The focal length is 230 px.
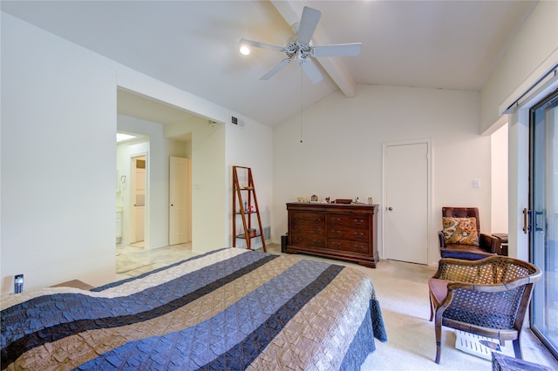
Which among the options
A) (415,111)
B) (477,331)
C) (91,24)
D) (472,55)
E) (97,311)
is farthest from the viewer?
(415,111)

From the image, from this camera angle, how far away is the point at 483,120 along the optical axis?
321cm

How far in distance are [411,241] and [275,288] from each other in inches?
128

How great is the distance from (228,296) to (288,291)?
37cm

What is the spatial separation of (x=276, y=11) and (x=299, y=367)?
10.2ft

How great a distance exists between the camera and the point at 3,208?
74.0 inches

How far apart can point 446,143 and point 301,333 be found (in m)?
3.83

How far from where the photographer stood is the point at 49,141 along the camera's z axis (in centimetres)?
212

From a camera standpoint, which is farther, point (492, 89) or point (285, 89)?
point (285, 89)

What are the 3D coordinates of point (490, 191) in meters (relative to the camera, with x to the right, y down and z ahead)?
(3.04, 0.08, 3.35)

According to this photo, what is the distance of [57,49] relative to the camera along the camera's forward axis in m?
2.17

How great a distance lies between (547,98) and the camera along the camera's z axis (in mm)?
1805

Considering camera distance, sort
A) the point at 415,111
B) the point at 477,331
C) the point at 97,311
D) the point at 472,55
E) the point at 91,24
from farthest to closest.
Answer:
the point at 415,111
the point at 472,55
the point at 91,24
the point at 477,331
the point at 97,311

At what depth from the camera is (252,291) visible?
149 cm

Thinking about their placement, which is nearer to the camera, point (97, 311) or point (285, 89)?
point (97, 311)

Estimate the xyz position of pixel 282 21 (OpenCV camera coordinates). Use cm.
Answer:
(5, -190, 269)

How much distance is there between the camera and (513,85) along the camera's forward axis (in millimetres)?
2182

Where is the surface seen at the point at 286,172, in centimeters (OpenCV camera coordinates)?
(16, -30, 516)

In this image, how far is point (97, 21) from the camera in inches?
85.2

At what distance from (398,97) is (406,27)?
1743 mm

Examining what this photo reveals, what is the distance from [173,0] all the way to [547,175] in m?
3.58

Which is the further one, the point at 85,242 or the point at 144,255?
the point at 144,255

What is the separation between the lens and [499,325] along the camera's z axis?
5.07ft
